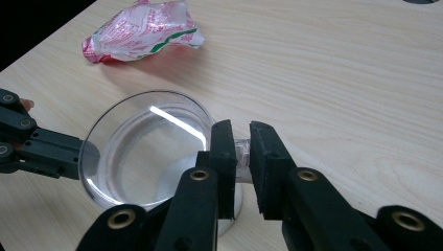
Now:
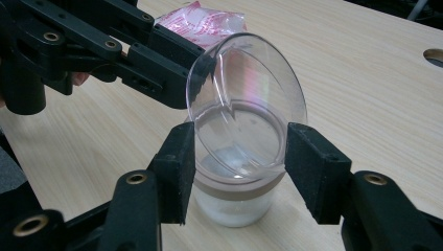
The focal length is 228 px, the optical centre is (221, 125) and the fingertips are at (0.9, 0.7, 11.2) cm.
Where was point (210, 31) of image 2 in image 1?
[155, 28]
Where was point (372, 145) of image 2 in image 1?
[348, 115]
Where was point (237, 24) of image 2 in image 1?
[180, 13]
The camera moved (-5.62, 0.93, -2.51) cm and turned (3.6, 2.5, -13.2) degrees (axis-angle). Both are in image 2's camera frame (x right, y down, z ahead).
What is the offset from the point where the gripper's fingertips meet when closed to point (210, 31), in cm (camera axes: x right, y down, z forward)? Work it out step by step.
Same point in image 1: (155, 28)
Lens distortion: small
Without the rotation = (155, 28) rotated by (-3.6, -2.5, 13.2) degrees = (168, 30)
Disparity in x = 168 - 210 = -42 px
Pixels from centre = 168 - 221 = -53 px
Depth = (focal length * move right - pixels from centre * move ahead) / disparity = (228 * (-5.62) - (-53) * (-2.51)) / (-42) = (-1281.36 - 133.03) / (-42) = -1414.39 / (-42) = 33.7 cm
Right of the camera = (x - centre x) * depth / focal length = (210 - 221) * 33.7 / 228 = -1.6 cm
Down from the camera = (y - centre y) * depth / focal length = (31 - 125) * 33.7 / 228 = -13.9 cm
From the fingertips = (right, down, depth) - fingertips = (-1.6, -13.9, 33.7) - (0.9, 0.7, 11.2) = (-2.5, -14.6, 22.5) cm
Between the fingers? no
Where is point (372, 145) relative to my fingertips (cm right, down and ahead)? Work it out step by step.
Same point in image 1: (348, 115)
Lens distortion: small
Without the rotation = (348, 115) rotated by (-3.6, -2.5, 13.2) degrees = (333, 157)
Disparity in x = 333 - 372 = -39 px
Pixels from centre = 333 - 221 = 112 px
Depth = (focal length * move right - pixels from centre * move ahead) / disparity = (228 * (-5.62) - 112 * (-2.51)) / (-39) = (-1281.36 - (-281.12)) / (-39) = -1000.24 / (-39) = 25.6 cm
Right of the camera ~ 17.2 cm
Down from the camera ~ 2.3 cm
From the fingertips = (right, down, depth) - fingertips = (17.2, 2.3, 25.6) - (0.9, 0.7, 11.2) = (16.3, 1.6, 14.4) cm
Between the fingers? no
